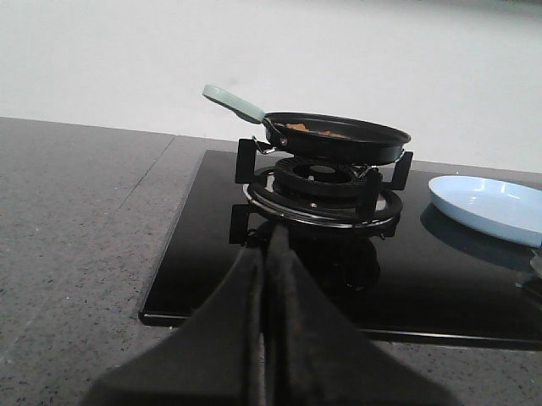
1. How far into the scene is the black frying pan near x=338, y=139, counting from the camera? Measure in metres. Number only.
0.378
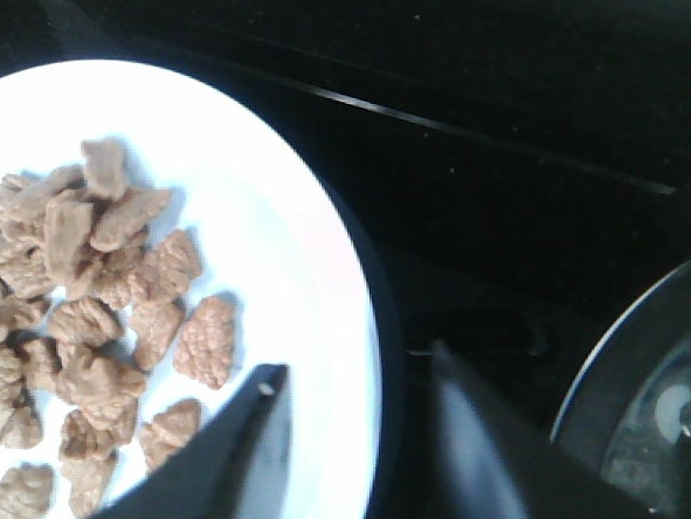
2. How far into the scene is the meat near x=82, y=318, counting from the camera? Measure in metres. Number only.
0.179
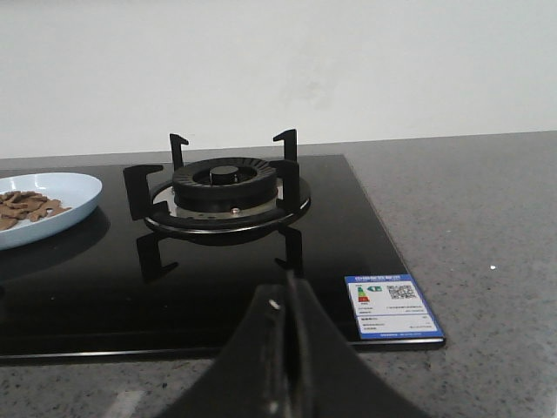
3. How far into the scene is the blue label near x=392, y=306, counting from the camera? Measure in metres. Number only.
0.266
